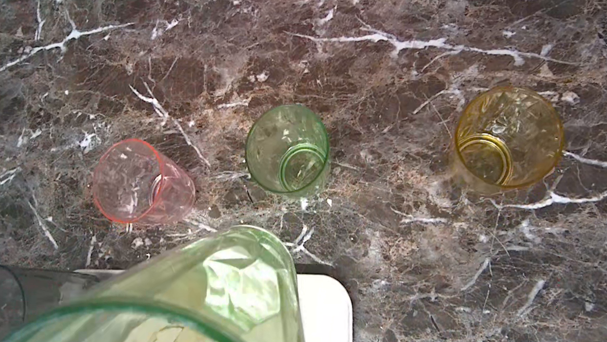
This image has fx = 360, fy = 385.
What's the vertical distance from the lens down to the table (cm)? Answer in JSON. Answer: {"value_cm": 41}
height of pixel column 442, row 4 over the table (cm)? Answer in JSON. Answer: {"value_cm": 0}
